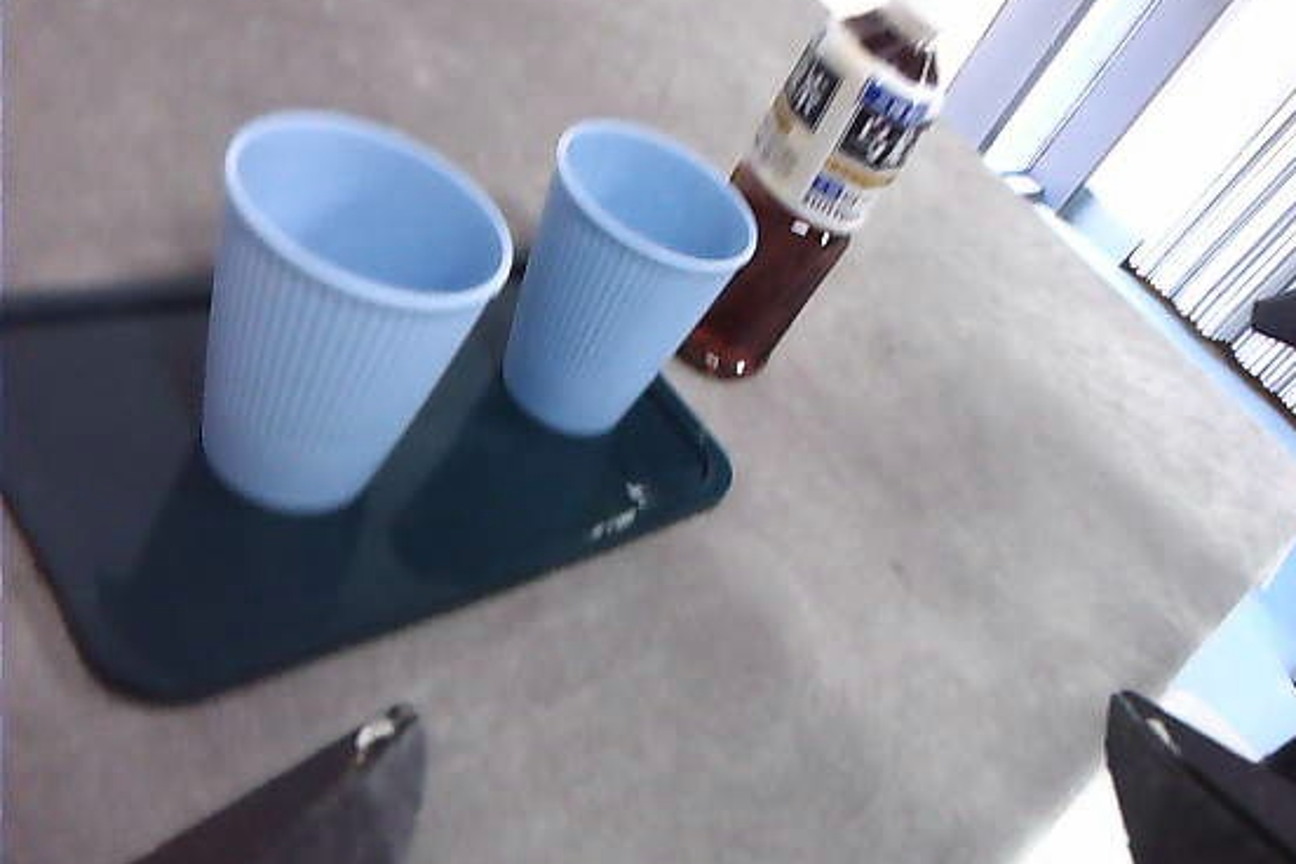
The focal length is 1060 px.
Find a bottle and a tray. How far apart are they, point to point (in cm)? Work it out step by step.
Bottle: at (858, 102), depth ≈ 45.3 cm
Tray: at (196, 590), depth ≈ 33.3 cm
Gap in the image plane ≈ 29.0 cm
Depth gap = 45.3 - 33.3 = 12.0 cm
Distance = √(gap in the image plane² + depth gap²) = √(29.0² + 12.0²) = 31.4 cm
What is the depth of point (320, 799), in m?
0.098
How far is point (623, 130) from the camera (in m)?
0.433
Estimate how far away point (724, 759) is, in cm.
39.5
